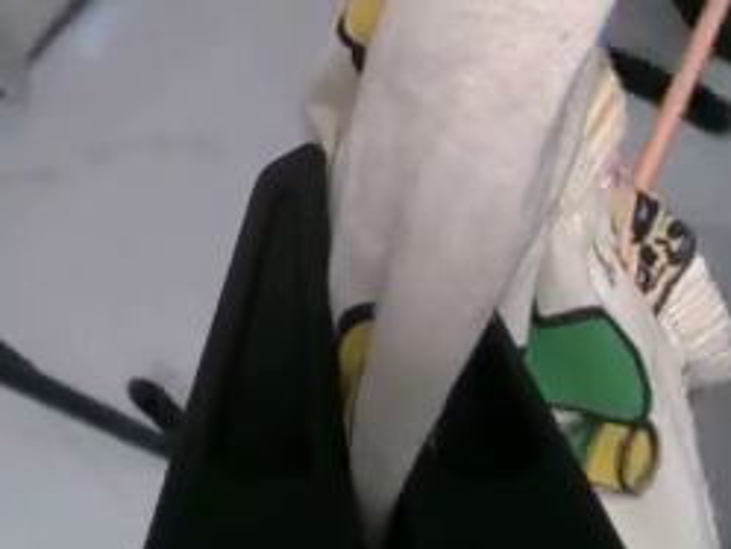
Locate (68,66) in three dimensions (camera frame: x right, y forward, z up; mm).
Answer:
(-495, 1535, 349)

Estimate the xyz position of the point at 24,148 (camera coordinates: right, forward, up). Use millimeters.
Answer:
(-553, 1495, 205)

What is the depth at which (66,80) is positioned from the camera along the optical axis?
1.527m

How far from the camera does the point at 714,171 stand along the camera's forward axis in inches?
47.00

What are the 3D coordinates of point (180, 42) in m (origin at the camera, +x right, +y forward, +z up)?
(-0.298, 1.498, 0.374)

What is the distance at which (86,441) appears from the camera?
1272 millimetres

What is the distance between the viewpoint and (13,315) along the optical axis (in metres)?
1.383

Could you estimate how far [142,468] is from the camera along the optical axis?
1.239m

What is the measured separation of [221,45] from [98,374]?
54.6cm

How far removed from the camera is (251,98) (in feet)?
4.657

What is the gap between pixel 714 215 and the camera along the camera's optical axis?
1.174 meters

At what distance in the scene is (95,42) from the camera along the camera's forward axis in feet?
5.061

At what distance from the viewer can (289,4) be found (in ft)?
4.825
